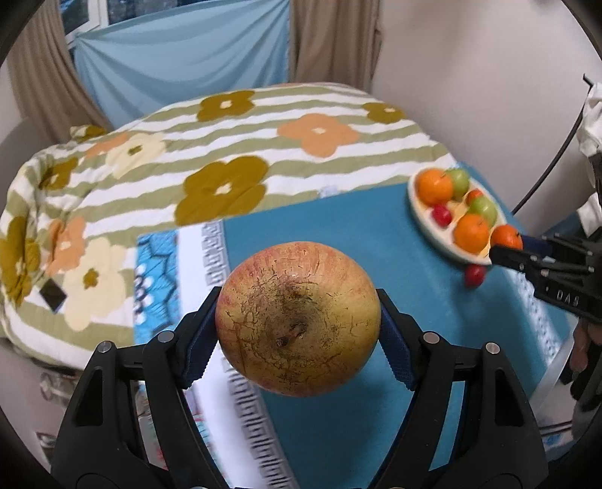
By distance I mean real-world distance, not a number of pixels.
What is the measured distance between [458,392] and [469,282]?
144 millimetres

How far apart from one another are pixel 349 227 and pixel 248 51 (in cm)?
135.2

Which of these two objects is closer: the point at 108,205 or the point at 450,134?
the point at 108,205

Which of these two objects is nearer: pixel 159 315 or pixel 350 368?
pixel 350 368

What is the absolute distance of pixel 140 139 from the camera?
0.730 metres

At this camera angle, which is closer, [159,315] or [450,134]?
[159,315]

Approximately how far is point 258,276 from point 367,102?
1172 millimetres

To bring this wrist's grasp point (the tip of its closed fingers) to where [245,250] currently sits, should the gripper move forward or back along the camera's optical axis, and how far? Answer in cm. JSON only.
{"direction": "forward", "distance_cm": 14.5}

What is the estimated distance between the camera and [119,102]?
91.3cm

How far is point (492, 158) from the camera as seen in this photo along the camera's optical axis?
26.50 inches

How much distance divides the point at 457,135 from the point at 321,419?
1.138m

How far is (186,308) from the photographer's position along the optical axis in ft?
0.732

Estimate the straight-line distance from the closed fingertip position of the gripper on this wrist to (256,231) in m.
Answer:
0.175

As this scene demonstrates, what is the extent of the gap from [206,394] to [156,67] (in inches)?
58.73

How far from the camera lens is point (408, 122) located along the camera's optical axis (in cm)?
83.3

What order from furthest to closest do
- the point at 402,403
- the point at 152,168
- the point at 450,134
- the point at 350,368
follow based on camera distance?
the point at 450,134
the point at 152,168
the point at 402,403
the point at 350,368

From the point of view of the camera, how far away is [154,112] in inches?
34.01

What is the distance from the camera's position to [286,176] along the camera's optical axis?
62.9cm

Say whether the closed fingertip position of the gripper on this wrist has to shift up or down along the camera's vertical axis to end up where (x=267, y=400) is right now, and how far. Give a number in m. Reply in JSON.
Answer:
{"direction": "down", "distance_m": 0.126}

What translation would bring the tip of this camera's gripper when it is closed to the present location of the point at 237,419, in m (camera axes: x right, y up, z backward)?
(-0.058, -0.144, -0.028)

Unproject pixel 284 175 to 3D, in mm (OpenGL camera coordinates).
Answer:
(-40, 154, -633)

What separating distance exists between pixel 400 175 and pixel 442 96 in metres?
0.602

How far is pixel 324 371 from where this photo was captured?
72 mm

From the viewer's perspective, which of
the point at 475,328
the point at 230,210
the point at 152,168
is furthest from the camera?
the point at 152,168

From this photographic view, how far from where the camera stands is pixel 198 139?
2.468 ft

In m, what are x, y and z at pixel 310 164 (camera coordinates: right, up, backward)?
(0.035, 0.196, -0.677)

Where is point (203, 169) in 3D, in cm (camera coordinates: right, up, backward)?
(-29.1, 18.6, -64.6)
